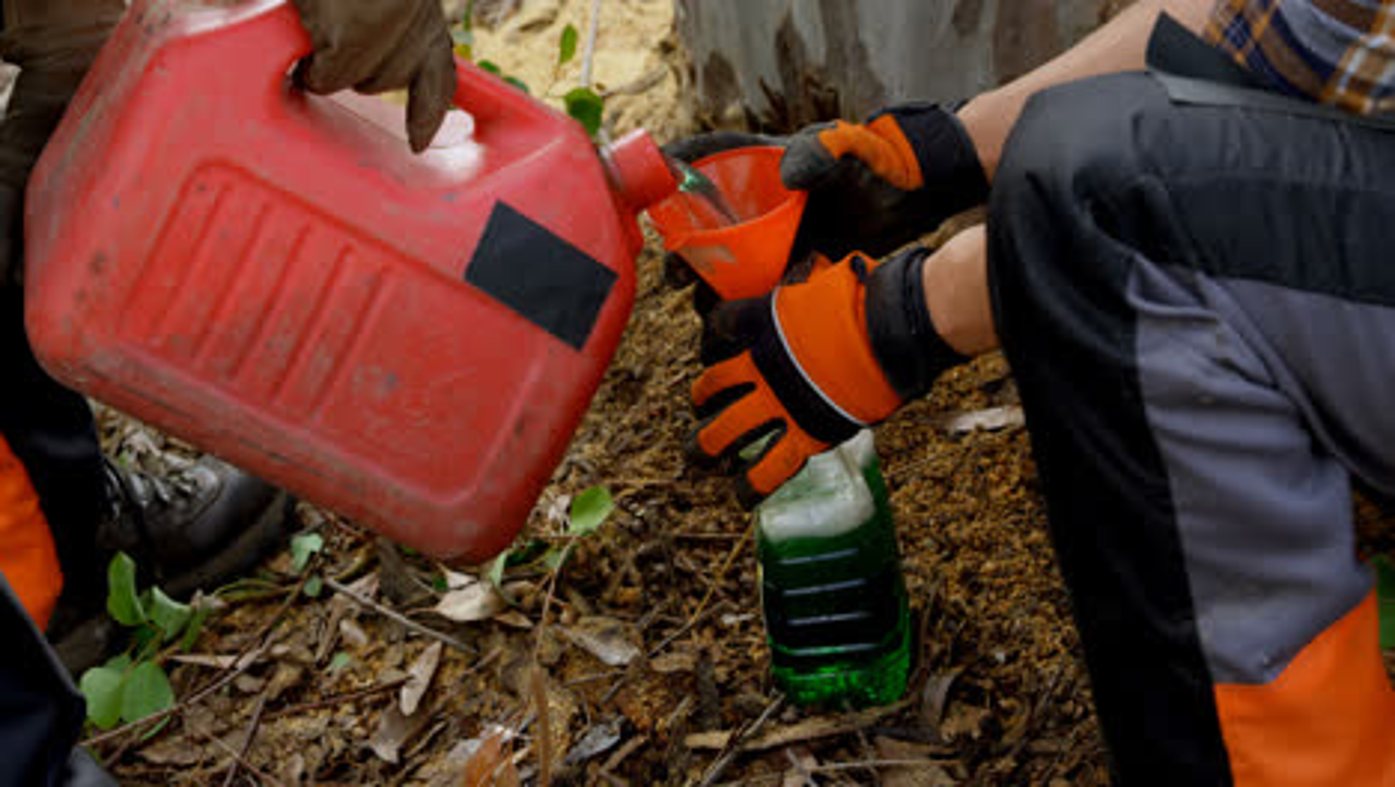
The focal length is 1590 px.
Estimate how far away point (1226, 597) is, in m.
0.88
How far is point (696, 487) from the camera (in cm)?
132.1
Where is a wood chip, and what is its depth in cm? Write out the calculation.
Location: (985, 421)
Edges: (940, 424), (1023, 415)
Span in the image = √((1023 − 940)² + (424 − 415)²) = 83 px
Real span ≈ 6.8 cm
Distance from the camera = focal length × real span ÷ span in the image = 1590 × 6.8 ÷ 83 = 130.3 cm
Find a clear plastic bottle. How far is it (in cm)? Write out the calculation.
Location: (836, 582)
Edges: (827, 451), (842, 702)
Span in the image = √((842 − 827)² + (702 − 451)²) = 251 px
Real span ≈ 18.0 cm
Distance from the camera = focal length × real span ÷ span in the image = 1590 × 18.0 ÷ 251 = 114.0 cm
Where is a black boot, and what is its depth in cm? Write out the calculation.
Location: (171, 544)
Edges: (49, 630), (260, 481)
Span in the image = √((260 − 49)² + (630 − 481)²) = 258 px
Real span ≈ 22.6 cm
Distance from the camera = focal length × real span ÷ span in the image = 1590 × 22.6 ÷ 258 = 139.3 cm
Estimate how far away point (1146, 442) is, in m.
0.88
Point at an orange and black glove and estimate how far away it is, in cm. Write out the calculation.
Location: (815, 365)
Edges: (696, 445), (922, 293)
Span in the image = √((922 − 696)² + (445 − 293)²) = 272 px
Real span ≈ 18.5 cm
Distance from the camera = focal length × real span ÷ span in the image = 1590 × 18.5 ÷ 272 = 108.1 cm
